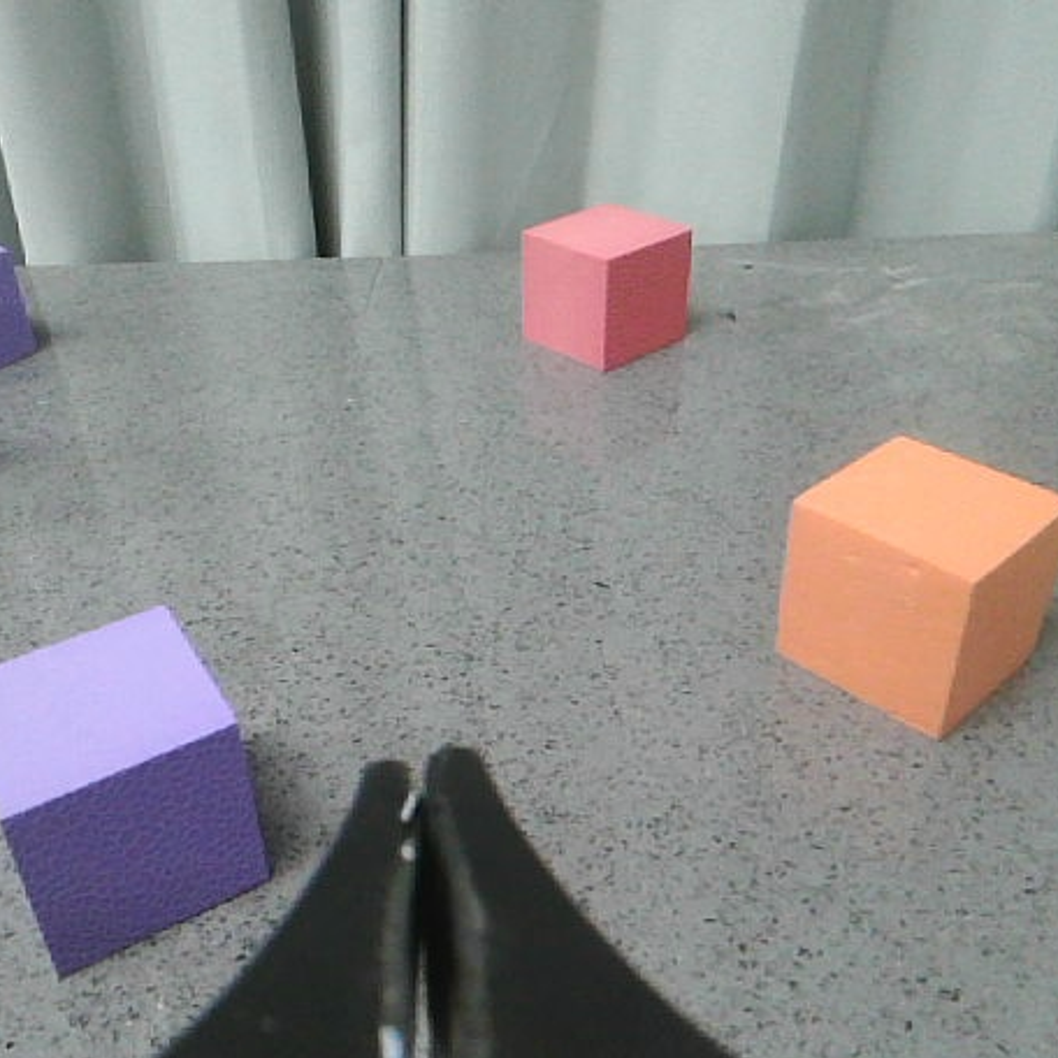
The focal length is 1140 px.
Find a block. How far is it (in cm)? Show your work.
Location: (924, 555)
Opposite edges: (789, 536), (1038, 630)
Span in the image = √((1038 − 789)² + (630 − 536)²) = 266 px
Real span ≈ 8.5 cm
Depth = focal length × real span / span in the image = 1140 × 8.5 / 266 = 36.4 cm
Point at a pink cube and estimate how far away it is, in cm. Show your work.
Location: (604, 265)
Opposite edges: (525, 287), (687, 287)
Span in the image = 687 − 525 = 162 px
Real span ≈ 8.3 cm
Depth = focal length × real span / span in the image = 1140 × 8.3 / 162 = 58.4 cm
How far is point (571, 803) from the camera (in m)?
0.341
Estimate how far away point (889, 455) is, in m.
0.377
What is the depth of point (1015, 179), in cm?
69.7
